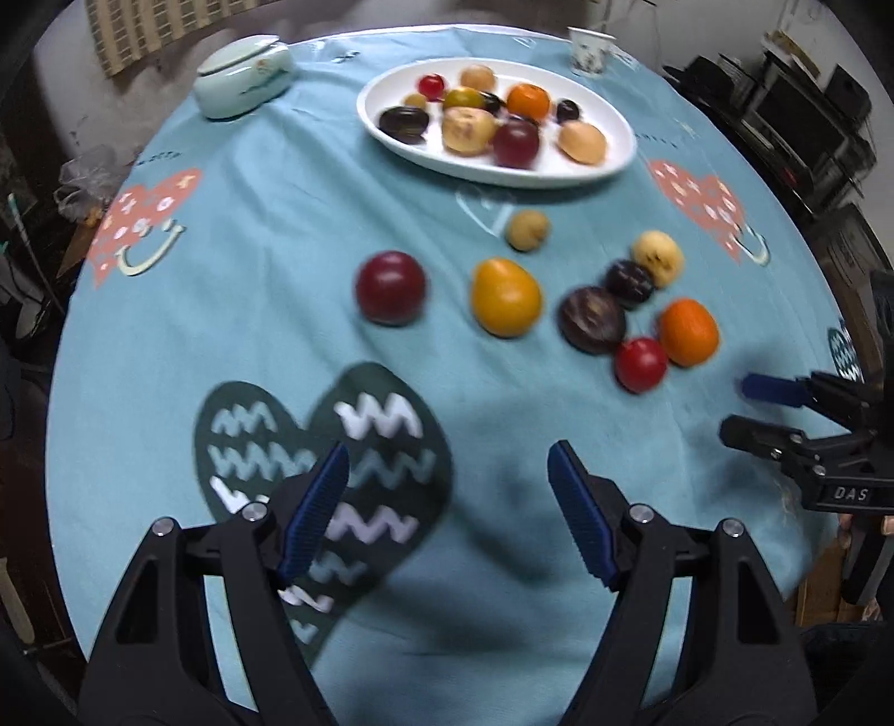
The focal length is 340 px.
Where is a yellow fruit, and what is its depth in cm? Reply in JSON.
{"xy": [505, 297], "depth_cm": 16.4}
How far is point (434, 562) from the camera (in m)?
0.137
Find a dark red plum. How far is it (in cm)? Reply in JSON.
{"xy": [390, 286], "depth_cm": 16.2}
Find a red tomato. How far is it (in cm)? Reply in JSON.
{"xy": [640, 363], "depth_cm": 16.0}
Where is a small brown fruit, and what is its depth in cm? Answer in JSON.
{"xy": [527, 230], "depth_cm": 19.7}
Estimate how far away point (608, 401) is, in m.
0.174
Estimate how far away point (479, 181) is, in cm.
21.6
